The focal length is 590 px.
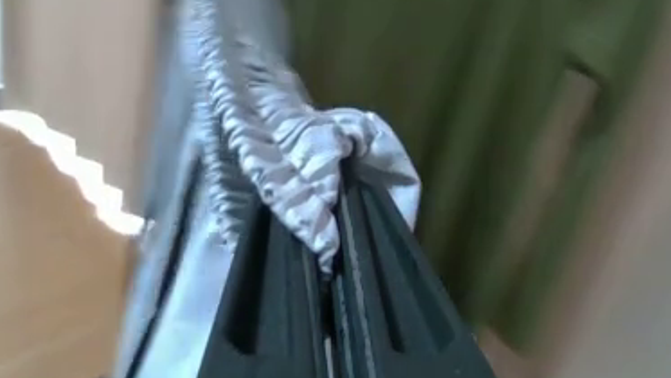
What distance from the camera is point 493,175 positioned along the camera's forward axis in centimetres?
60.5

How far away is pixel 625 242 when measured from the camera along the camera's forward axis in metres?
0.68

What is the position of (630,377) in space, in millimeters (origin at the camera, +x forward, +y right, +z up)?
(738, 354, -227)

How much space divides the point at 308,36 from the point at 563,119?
263 millimetres

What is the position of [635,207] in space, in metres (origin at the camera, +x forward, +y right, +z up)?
(0.663, 0.322, -0.021)

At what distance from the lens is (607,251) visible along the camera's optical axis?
0.70 m

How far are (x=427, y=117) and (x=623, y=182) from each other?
245mm

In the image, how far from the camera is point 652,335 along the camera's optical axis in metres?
0.70

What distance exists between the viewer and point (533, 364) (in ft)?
2.63

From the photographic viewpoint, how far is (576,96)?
57.3 cm

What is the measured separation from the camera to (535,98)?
22.30 inches

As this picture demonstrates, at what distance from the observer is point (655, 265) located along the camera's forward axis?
2.213 feet

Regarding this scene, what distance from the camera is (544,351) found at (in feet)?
2.58

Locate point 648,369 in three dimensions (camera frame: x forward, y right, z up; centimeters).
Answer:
(72.2, 36.6, -21.3)
